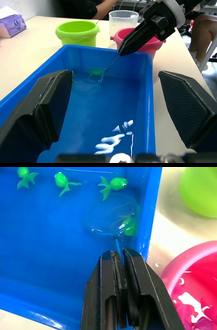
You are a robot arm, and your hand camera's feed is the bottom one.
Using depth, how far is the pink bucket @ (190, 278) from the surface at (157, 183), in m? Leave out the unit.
0.112

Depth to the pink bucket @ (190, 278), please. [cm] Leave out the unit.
15.3

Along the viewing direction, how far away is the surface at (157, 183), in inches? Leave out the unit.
4.7

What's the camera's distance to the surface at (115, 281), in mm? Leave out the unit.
64

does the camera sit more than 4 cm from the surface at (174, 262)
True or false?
true

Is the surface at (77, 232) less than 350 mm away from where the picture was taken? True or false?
true

